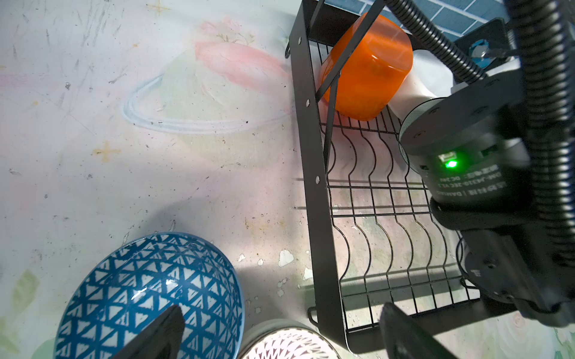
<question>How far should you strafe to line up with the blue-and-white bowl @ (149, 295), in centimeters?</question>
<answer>11.7 cm left to line up with the blue-and-white bowl @ (149, 295).</answer>
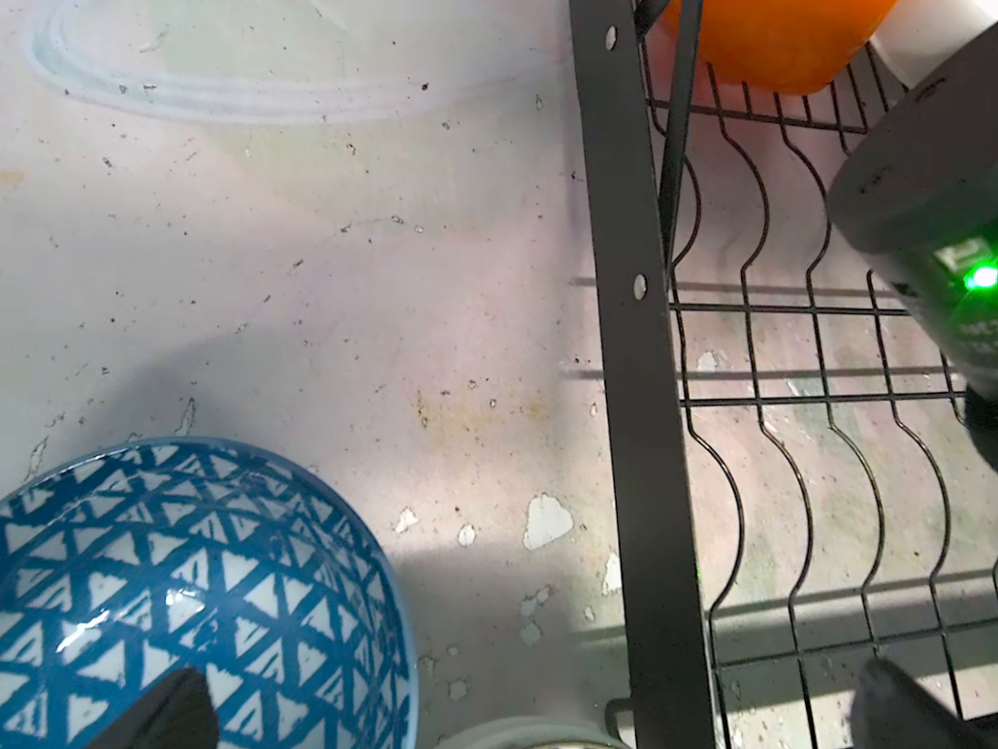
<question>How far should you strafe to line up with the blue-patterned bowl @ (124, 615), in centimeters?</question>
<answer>11.4 cm left to line up with the blue-patterned bowl @ (124, 615).</answer>
